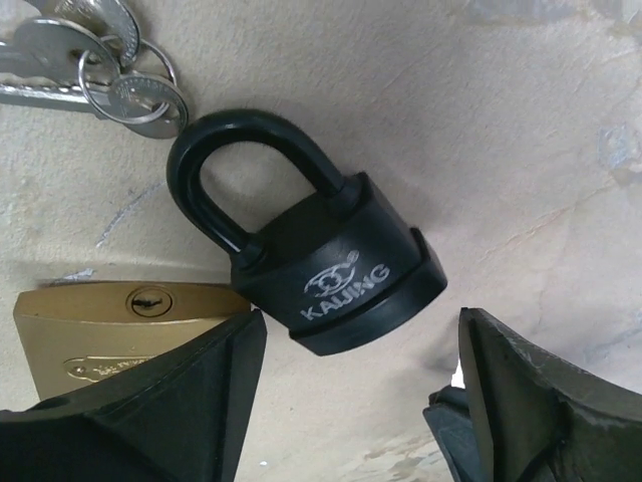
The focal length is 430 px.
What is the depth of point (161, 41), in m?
0.098
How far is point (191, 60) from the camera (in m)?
0.102
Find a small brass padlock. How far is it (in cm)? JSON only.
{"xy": [93, 326], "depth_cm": 12.7}
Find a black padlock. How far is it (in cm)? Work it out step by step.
Location: (336, 268)
Edges: (196, 121), (392, 329)
Span in the image = √((392 - 196)² + (329 - 121)²) = 286 px
Physical span ≈ 8.0 cm
Distance from the camera = focal length · physical span / span in the image = 430 · 8.0 / 286 = 12.0 cm
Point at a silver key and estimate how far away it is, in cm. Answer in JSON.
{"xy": [55, 97], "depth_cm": 10.0}
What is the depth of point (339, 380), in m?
0.222
